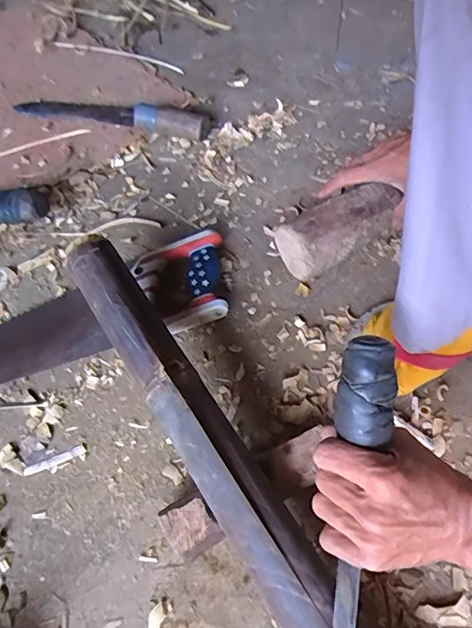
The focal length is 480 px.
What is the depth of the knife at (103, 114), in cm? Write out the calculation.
Edge pixels: (19, 104), (208, 133)
True size parallel to the image plane ≈ 29.1 cm
Apparent size = √((208 − 19)² + (133 − 104)²) = 191 px
Depth = focal length × true size / apparent size = 480 × 29.1 / 191 = 73.1 cm
